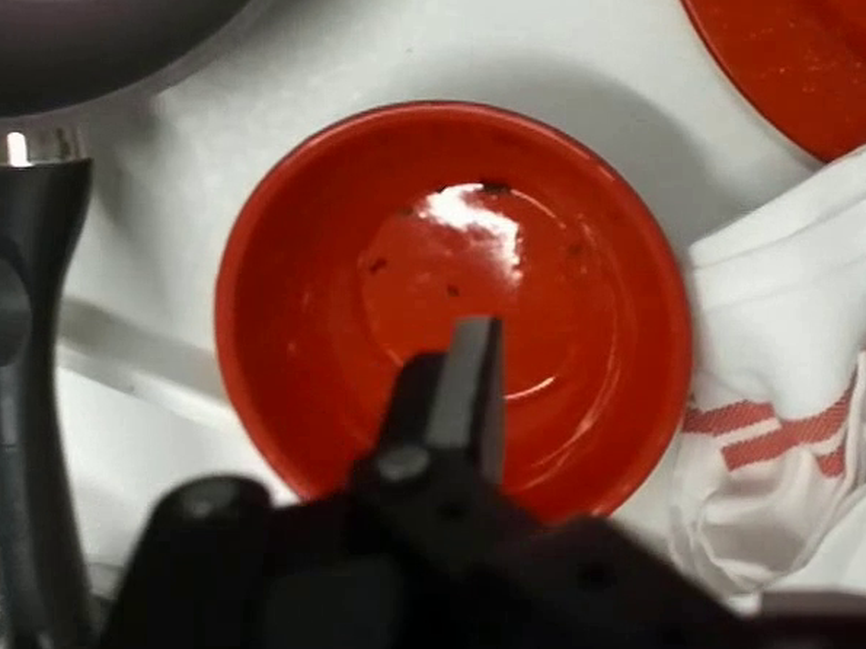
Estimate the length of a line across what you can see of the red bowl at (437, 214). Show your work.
Physical size ≈ 16.3 cm
Edges: (217, 285), (690, 328)
Apparent size = √((690 - 217)² + (328 - 285)²) = 475 px
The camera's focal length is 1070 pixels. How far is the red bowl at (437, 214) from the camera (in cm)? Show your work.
Distance = focal length × physical size / apparent size = 1070 × 16.3 / 475 = 36.7 cm
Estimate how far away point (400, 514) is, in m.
0.107
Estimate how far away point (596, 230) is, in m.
0.383
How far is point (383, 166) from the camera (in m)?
0.383
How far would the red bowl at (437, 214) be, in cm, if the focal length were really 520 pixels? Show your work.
Distance = focal length × physical size / apparent size = 520 × 16.3 / 475 = 17.8 cm
